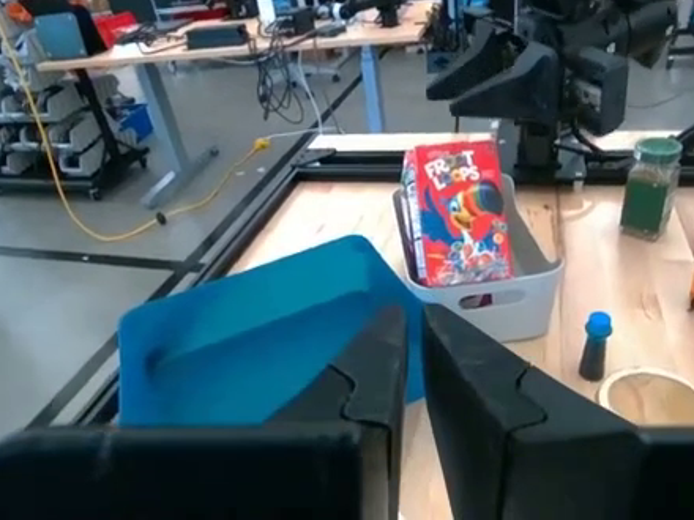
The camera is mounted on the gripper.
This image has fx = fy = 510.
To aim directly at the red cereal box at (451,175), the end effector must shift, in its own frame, down.
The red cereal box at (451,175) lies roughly 33.4 cm from the fingertips.
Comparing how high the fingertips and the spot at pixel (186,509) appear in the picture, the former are higher.
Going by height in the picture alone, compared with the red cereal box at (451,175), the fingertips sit lower.
